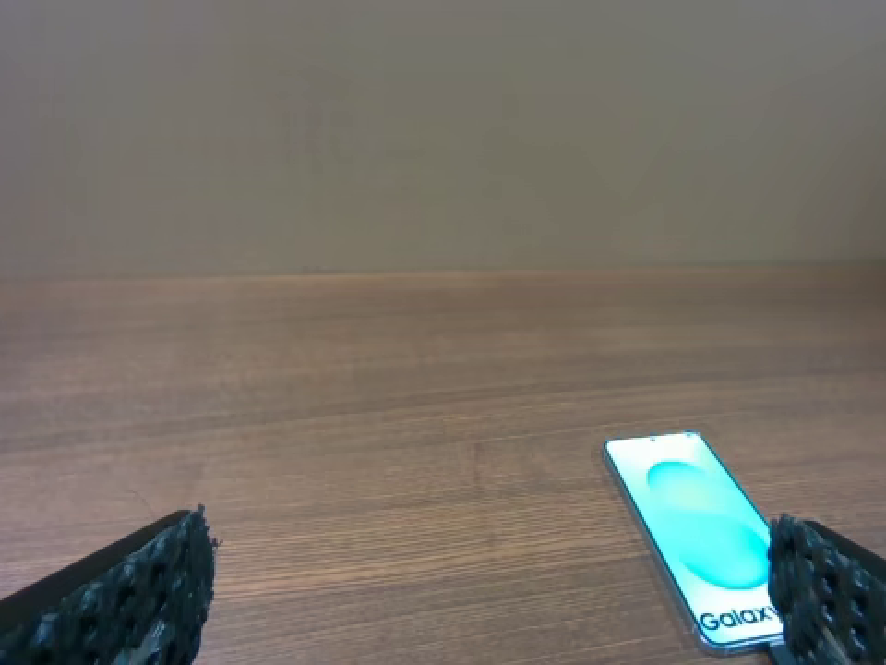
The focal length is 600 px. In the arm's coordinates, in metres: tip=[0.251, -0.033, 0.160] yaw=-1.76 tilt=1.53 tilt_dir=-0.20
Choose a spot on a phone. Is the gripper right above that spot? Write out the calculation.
Phone: pixel (706, 525)
Spot straight below the gripper: below the picture
Error right in the picture ≈ 0.122 m
Error up in the picture ≈ 0.170 m
Picture right, in the arm's axes = (cos(yaw), sin(yaw)) = (cos(-1.76), sin(-1.76)) = (-0.188, -0.982)
Picture up, in the arm's axes = (-sin(yaw), cos(yaw)) = (0.982, -0.188)
Move = error right * picture right + error up * picture up = 0.122 * (-0.188, -0.982) + 0.170 * (0.982, -0.188) = (0.144, -0.152) m
Goal = tip + move = (0.251, -0.033) + (0.144, -0.152) = (0.395, -0.185) m
Length of the move = sqrt(0.144^2 + (-0.152)^2) = 0.209 m
Lined up (within 0.02 m)? 0.209 >= 0.02, so no
